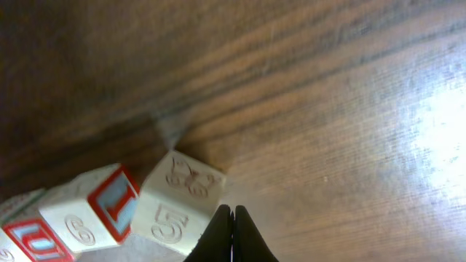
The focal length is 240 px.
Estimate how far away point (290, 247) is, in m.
0.13
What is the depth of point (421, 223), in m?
0.11
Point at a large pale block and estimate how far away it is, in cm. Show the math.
Position in the image: (182, 189)
Edge pixels: (159, 242), (195, 160)
Span in pixels = sqrt((195 - 159)^2 + (242 - 160)^2) = 90 px
True span: about 3.9 cm
Distance from the camera = focal length * true span / span in pixels = 240 * 3.9 / 90 = 10.4 cm
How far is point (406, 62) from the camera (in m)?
0.09
